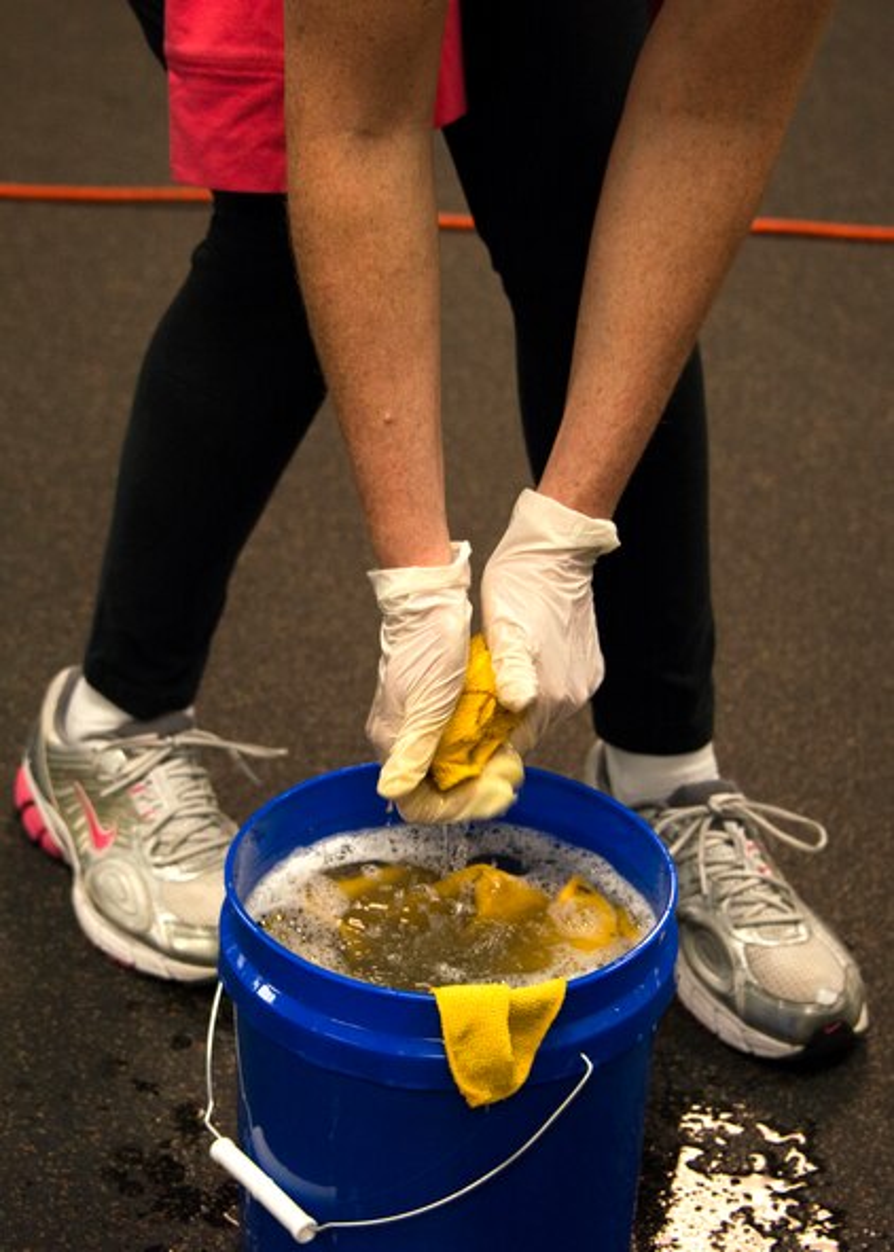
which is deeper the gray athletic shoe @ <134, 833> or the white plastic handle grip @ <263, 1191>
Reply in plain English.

Between the white plastic handle grip @ <263, 1191> and the gray athletic shoe @ <134, 833>, the one that lies farther from the camera is the gray athletic shoe.

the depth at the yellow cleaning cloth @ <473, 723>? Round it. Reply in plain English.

From where the picture was taken, the yellow cleaning cloth @ <473, 723> is about 1.7m away.

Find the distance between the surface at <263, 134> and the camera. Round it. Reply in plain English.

The distance between the lens and the surface at <263, 134> is 1.9m.

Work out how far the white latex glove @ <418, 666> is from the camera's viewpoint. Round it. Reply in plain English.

The white latex glove @ <418, 666> is at a depth of 1.7m.

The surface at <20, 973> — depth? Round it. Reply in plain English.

In this image, the depth of the surface at <20, 973> is roughly 2.1m.

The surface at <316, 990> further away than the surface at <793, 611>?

no

